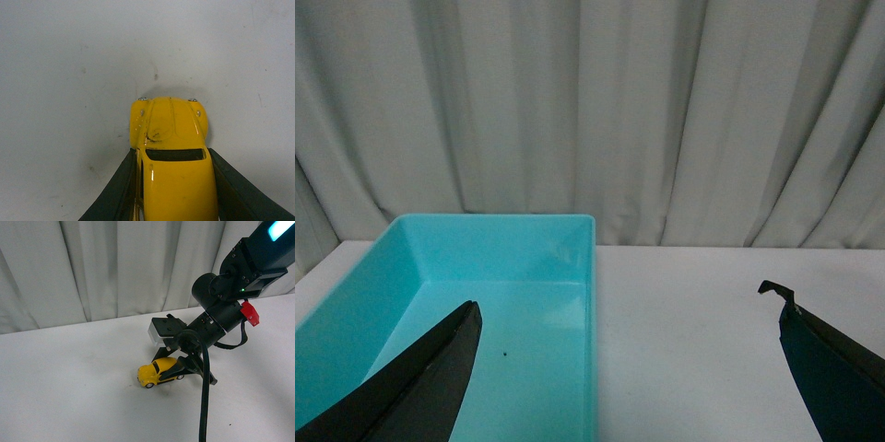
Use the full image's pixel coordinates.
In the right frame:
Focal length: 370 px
Relative to my gripper, is the blue bin at (x=573, y=240) on the left or the right?
left
How far is the blue bin at (x=573, y=240) in front of your fingers, counting only the direction they point?
about 31.7 centimetres
